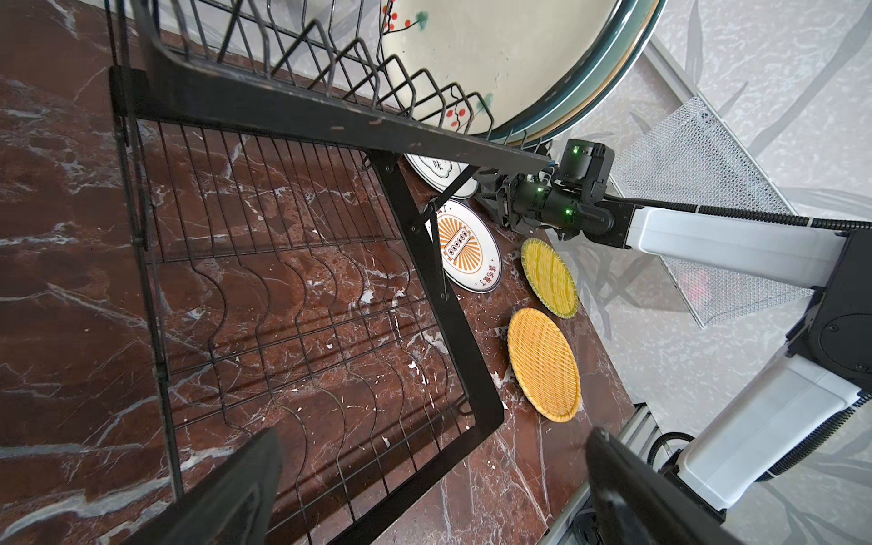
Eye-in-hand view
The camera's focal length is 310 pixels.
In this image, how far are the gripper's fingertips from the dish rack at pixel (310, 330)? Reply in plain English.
Right now, the dish rack is 0.269 m from the gripper tips.
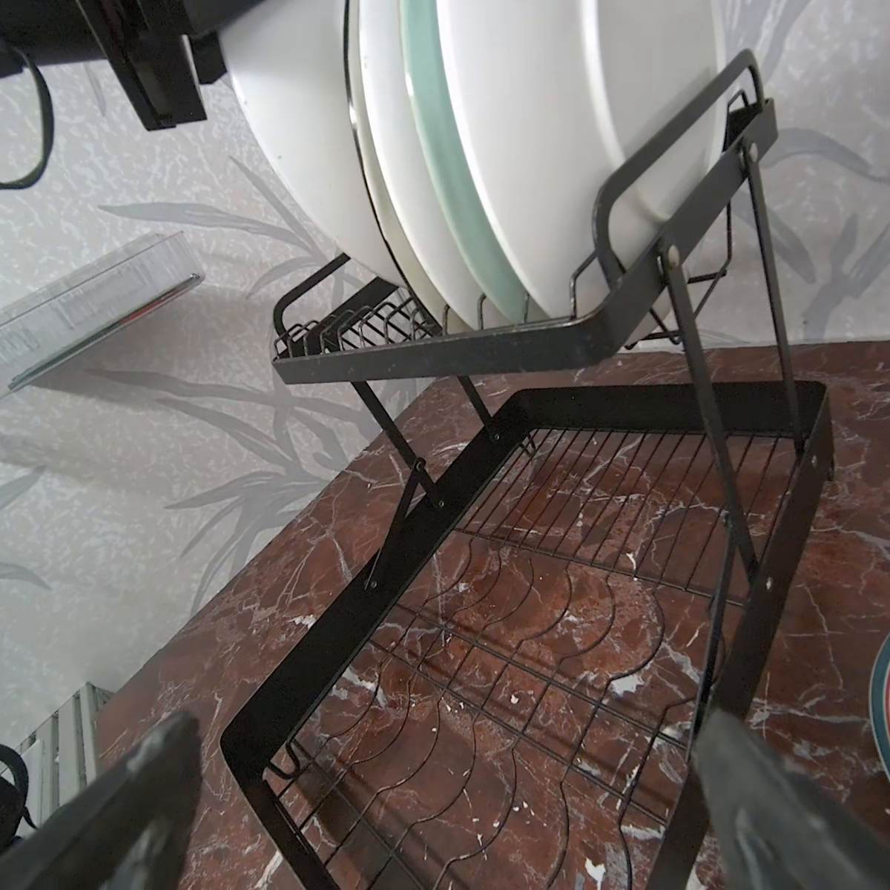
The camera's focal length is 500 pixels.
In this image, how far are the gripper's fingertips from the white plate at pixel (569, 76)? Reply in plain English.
Right now, the white plate at pixel (569, 76) is 0.178 m from the gripper tips.
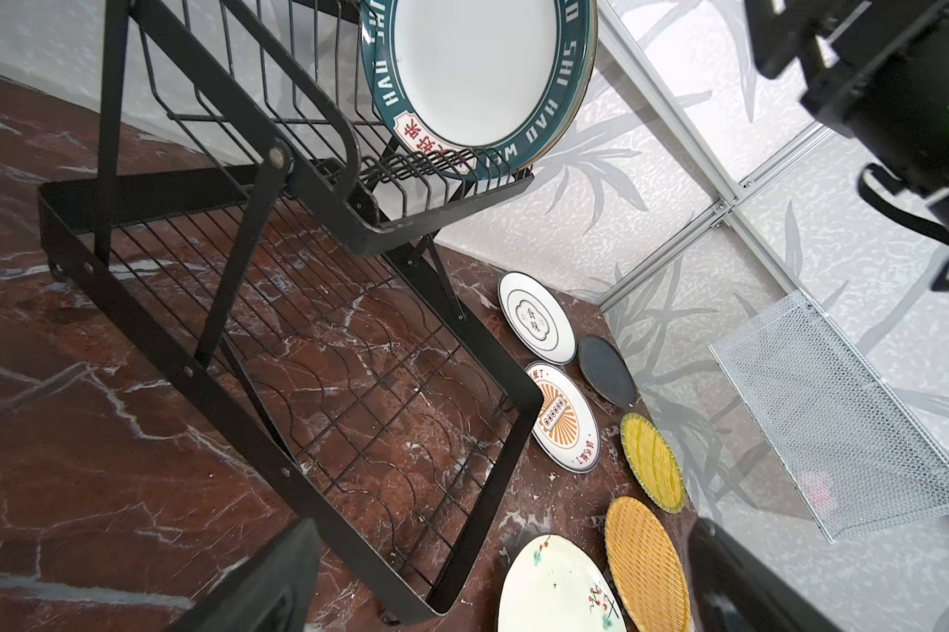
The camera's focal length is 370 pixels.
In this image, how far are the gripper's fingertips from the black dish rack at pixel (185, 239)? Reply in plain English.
Right now, the black dish rack is 0.439 m from the gripper tips.
